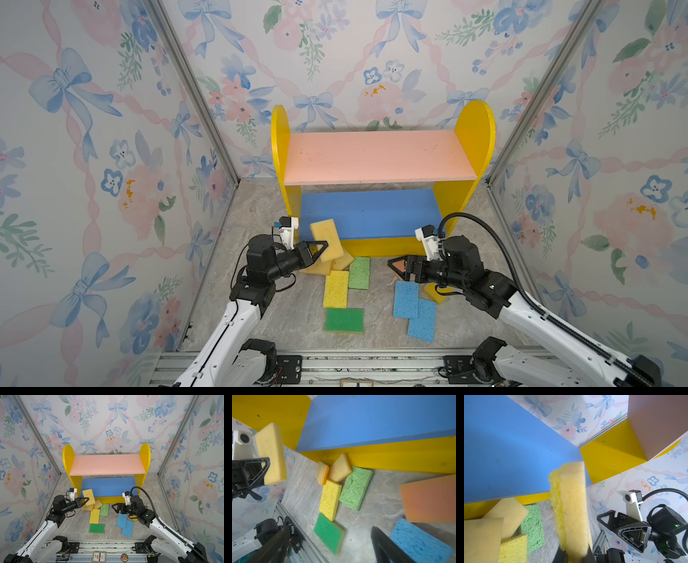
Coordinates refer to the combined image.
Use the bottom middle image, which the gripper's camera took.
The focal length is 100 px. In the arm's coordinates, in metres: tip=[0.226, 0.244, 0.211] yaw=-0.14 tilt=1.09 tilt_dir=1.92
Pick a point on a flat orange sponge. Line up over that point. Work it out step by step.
Flat orange sponge: pixel (436, 497)
Spot straight below the gripper: (383, 527)
Offset right in the picture ≈ 0.103 m
Offset up in the picture ≈ 0.046 m
Picture right, in the arm's axes = (cos(yaw), sin(yaw)) = (cos(-0.14), sin(-0.14)) = (0.990, -0.140)
Picture up, in the arm's axes = (-sin(yaw), cos(yaw)) = (0.140, 0.990)
Move = offset right · picture right + offset up · picture up = 0.103 · (0.990, -0.140) + 0.046 · (0.140, 0.990) = (0.108, 0.031) m
New position = tip + move = (0.226, 0.244) + (0.108, 0.031) = (0.334, 0.275) m
Length of the move = √(0.108² + 0.031²) = 0.112 m
Lined up before the move (within 0.02 m)? 0.112 ≥ 0.02, so no
